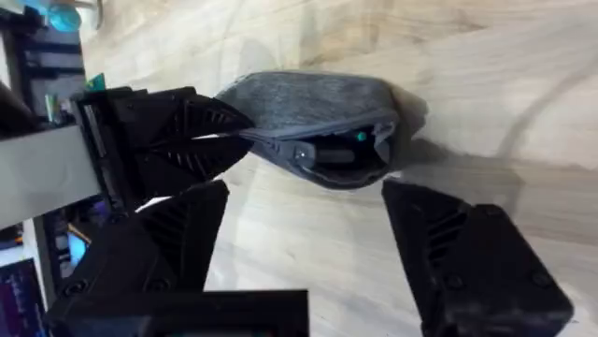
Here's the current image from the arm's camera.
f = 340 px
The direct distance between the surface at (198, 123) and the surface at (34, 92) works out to 309.5 cm.
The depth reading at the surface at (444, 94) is 25.1 cm.
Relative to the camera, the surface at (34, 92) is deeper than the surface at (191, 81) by 208.4 cm.
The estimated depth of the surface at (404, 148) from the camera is 28.1 cm.
